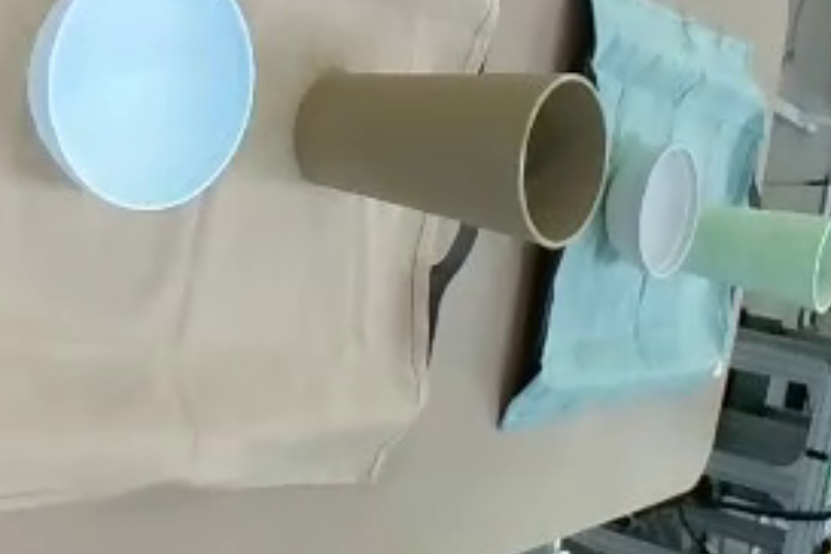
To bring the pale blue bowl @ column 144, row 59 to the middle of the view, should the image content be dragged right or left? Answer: right
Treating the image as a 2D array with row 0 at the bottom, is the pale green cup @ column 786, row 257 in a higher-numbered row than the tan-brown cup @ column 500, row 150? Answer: no
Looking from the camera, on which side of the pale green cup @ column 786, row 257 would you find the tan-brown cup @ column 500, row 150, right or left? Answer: left
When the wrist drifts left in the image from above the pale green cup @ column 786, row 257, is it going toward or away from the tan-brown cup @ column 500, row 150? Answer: toward
